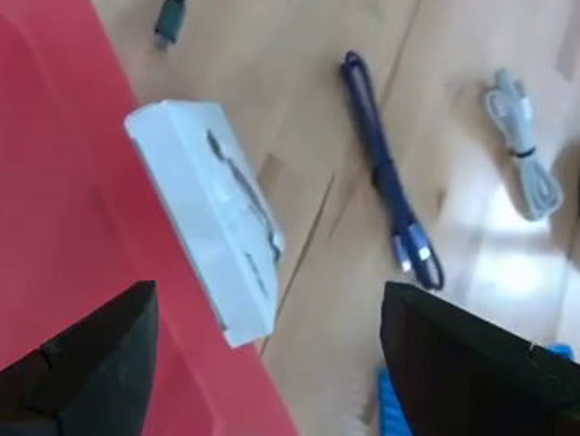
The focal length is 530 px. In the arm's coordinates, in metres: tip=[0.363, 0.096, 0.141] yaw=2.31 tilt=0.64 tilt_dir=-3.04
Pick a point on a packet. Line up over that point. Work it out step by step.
Packet: at (209, 222)
Where the gripper would land: (119, 297)
Error right in the picture ≈ 0.008 m
Error up in the picture ≈ 0.025 m
Picture right, in the arm's axes = (cos(yaw), sin(yaw)) = (cos(2.31), sin(2.31)) = (-0.674, 0.739)
Picture up, in the arm's axes = (-sin(yaw), cos(yaw)) = (-0.739, -0.674)
Move = error right · picture right + error up · picture up = 0.008 · (-0.674, 0.739) + 0.025 · (-0.739, -0.674) = (-0.024, -0.011) m
Target = tip + move = (0.363, 0.096) + (-0.024, -0.011) = (0.339, 0.085) m
Length of the move = √((-0.024)² + (-0.011)²) = 0.026 m
Lined up to begin with (within 0.02 m)? 0.026 ≥ 0.02, so no
